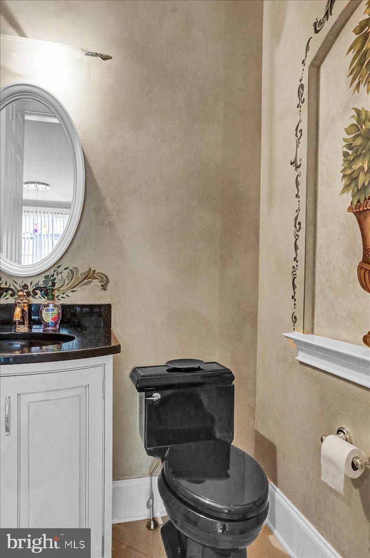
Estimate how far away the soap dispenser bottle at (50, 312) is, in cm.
172.8
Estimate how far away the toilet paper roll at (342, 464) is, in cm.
125.0
